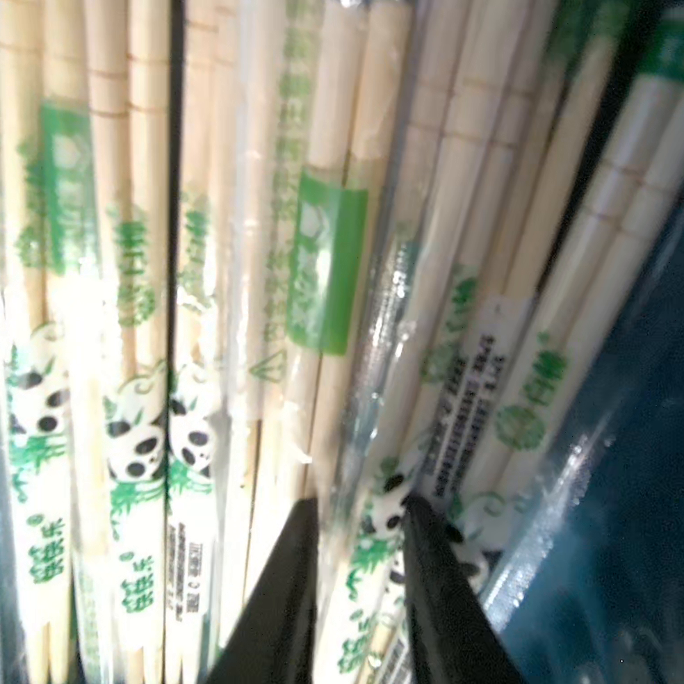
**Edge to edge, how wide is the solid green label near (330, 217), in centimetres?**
Approx. 1.2 centimetres.

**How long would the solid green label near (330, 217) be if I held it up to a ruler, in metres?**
Approx. 0.027 metres.

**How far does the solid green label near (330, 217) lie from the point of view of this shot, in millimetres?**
Approx. 77 millimetres.

